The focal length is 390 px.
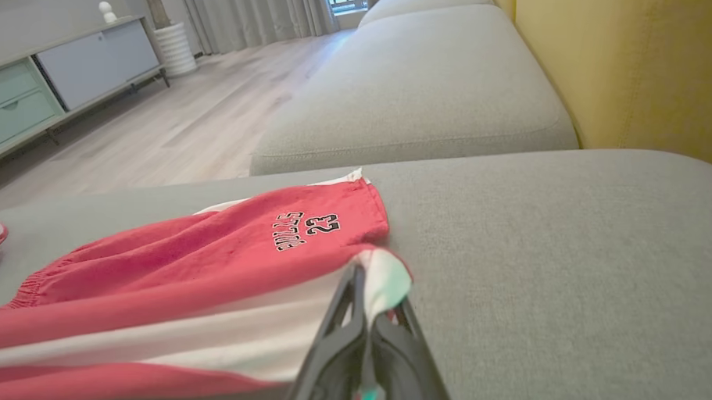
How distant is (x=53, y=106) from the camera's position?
7.149 feet

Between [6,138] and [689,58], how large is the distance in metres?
2.60

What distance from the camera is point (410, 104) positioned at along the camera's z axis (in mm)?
688

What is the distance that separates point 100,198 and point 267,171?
0.846 feet

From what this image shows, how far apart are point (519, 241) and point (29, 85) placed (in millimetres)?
2615

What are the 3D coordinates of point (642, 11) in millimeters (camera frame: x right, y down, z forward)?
(336, -222, 459)

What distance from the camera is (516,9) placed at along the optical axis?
4.560 ft

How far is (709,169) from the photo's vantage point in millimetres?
389

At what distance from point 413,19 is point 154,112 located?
1.90m

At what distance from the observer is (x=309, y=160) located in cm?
67.6

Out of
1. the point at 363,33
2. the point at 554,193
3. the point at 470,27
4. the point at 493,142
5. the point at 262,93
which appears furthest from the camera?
the point at 262,93

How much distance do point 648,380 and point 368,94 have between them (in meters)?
0.66

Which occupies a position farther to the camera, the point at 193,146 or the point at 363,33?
the point at 193,146

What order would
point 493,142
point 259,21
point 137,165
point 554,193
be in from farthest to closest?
point 259,21 → point 137,165 → point 493,142 → point 554,193

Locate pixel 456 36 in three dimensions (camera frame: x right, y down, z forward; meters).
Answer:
(0.259, -0.420, 1.037)

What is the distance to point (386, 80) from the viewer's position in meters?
0.82

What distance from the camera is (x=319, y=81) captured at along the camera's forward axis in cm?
93.1

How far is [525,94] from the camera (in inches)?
26.39

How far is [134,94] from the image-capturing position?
306.4cm

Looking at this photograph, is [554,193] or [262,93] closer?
[554,193]

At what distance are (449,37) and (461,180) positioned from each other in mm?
762

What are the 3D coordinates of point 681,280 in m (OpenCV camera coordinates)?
(0.227, 0.055, 0.252)

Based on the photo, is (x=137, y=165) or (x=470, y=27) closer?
(x=470, y=27)
